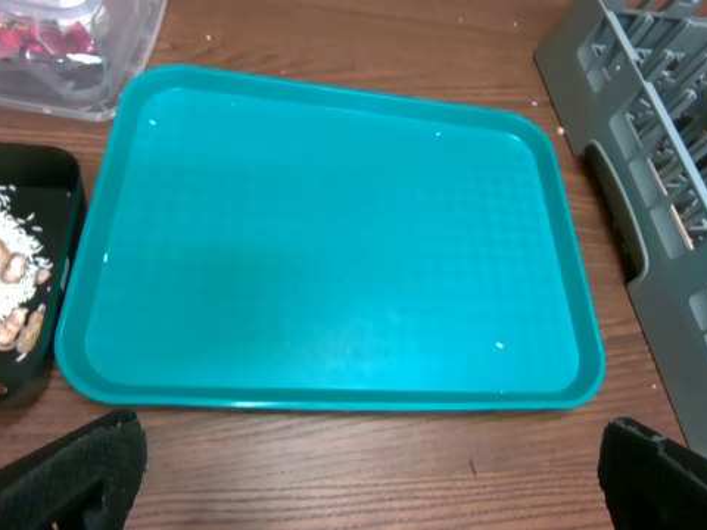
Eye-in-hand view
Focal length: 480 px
Query: What's the 3D distance point (389,242) to point (654,228)? Answer in a sentence.
Result: From point (389,242) to point (654,228) it is 23.6 cm.
Query: From the camera's point of view, which is nearer: point (597,324) or point (68,476)? Answer in a sentence.
Result: Of point (597,324) and point (68,476), the shallower in depth is point (68,476).
Query: Find the depth of point (114,37). Answer in a sentence.
Result: The camera depth at point (114,37) is 38.8 cm.
Query: Give me the range from the camera to point (389,242). Answer in a sentence.
Result: The distance from the camera to point (389,242) comes out to 41.2 cm.
Query: Point (654,228) is how far from the camera? Answer in a sentence.
Result: In this image, the depth of point (654,228) is roughly 41.1 cm.
Query: quick q: point (351,136) under 100 cm from the cam? (yes/no)
Result: Yes
Query: What's the camera's distance to point (663,504)? Answer in a sentence.
Result: From the viewpoint of this photo, point (663,504) is 7.4 cm away.
